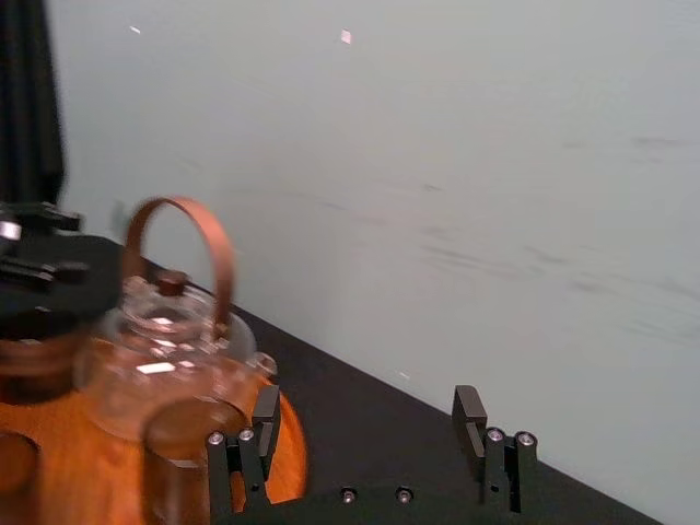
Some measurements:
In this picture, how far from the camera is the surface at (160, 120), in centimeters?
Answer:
70.9 centimeters
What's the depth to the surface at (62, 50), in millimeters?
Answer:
874 millimeters
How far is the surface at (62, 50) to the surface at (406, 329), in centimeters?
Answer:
91.9 centimeters
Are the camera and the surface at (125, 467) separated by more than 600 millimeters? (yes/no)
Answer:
no
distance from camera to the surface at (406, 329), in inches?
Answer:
19.0 inches
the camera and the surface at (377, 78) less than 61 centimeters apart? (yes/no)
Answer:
yes
